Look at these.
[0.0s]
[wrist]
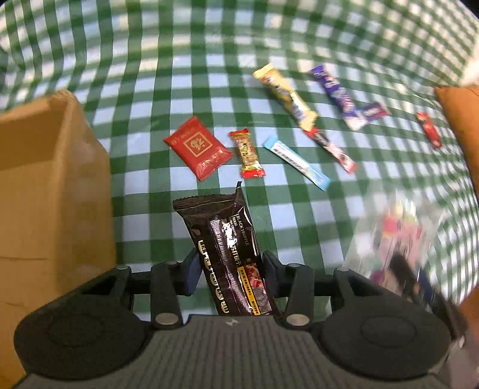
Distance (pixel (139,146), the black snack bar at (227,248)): 225mm
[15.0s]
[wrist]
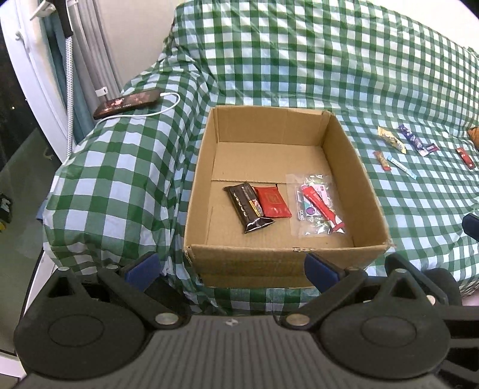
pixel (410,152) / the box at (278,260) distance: 639mm
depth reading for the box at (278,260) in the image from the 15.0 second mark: 273mm
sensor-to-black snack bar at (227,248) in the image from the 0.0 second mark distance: 142mm
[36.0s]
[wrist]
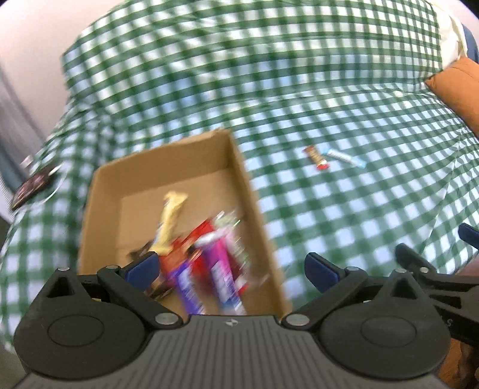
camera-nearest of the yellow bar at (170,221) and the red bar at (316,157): the yellow bar
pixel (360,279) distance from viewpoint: 79mm
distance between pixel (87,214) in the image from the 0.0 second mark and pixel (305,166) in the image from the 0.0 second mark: 289mm
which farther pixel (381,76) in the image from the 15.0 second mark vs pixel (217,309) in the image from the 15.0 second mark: pixel (381,76) in the image from the 15.0 second mark
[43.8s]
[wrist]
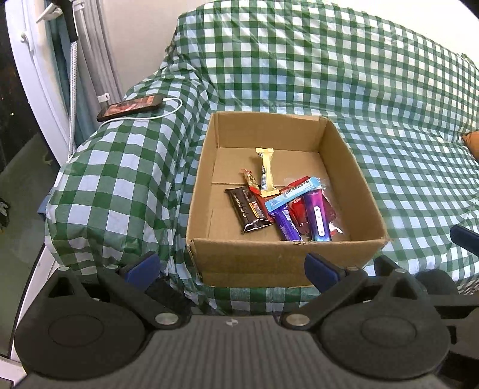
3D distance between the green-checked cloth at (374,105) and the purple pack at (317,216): 641mm
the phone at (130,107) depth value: 445mm
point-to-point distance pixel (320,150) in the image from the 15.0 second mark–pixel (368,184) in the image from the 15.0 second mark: 224mm
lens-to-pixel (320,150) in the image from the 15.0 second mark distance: 524mm
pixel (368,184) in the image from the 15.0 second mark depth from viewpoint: 323mm
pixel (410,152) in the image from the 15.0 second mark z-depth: 553mm
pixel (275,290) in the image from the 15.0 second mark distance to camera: 354mm
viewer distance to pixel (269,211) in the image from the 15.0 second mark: 398mm
